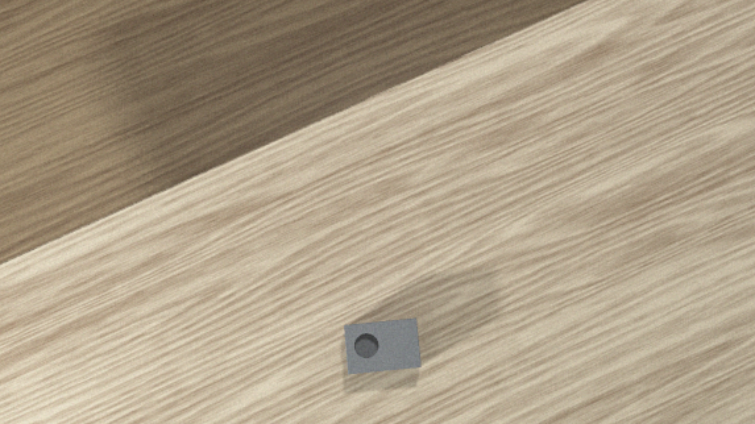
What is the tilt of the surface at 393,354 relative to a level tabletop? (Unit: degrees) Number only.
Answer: 0
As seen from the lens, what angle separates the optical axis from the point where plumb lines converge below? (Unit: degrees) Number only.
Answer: 10
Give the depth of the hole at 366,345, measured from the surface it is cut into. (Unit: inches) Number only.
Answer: 0.4
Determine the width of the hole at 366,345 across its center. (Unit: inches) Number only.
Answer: 0.8
